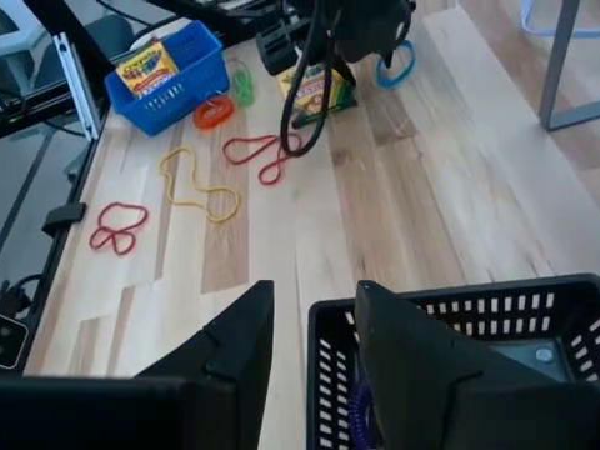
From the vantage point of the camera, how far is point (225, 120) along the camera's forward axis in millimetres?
491

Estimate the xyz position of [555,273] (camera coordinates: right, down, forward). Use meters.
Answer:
(0.167, 0.032, 0.274)

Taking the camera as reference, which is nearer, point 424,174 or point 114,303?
point 424,174

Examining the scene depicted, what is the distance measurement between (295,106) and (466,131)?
17.7 centimetres

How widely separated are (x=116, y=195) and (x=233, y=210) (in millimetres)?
175

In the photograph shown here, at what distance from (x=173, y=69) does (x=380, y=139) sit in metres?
0.301

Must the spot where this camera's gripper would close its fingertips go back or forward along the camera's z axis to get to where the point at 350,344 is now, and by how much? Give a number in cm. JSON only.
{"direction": "forward", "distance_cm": 16.4}

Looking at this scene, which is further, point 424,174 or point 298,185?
point 298,185

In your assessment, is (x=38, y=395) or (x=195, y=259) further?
(x=195, y=259)

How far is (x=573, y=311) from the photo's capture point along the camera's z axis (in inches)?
8.90

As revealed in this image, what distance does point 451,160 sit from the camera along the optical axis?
0.352 meters

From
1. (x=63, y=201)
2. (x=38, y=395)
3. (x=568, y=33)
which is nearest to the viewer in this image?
(x=38, y=395)

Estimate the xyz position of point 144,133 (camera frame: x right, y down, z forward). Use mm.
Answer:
(-209, -123, 533)

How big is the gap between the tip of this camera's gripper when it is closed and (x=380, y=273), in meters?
0.212

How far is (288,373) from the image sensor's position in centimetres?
29.0

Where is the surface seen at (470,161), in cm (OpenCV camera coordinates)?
(14.1, -5.2, 34.5)

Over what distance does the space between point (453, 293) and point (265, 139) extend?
28.1 cm

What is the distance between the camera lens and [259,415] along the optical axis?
0.081 metres

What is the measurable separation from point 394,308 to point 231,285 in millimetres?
277

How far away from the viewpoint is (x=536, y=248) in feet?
0.941

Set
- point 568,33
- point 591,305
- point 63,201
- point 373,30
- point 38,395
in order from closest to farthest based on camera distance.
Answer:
point 38,395, point 591,305, point 568,33, point 373,30, point 63,201

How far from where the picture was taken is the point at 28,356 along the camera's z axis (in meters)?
0.374

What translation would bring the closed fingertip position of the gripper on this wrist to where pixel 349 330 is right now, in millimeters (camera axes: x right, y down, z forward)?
(27, 50, 156)

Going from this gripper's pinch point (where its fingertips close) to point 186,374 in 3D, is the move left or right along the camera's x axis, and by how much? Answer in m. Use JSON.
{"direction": "left", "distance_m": 0.020}

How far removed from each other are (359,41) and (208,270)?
0.232 meters

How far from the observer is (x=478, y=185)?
330mm

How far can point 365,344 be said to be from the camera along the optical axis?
96mm
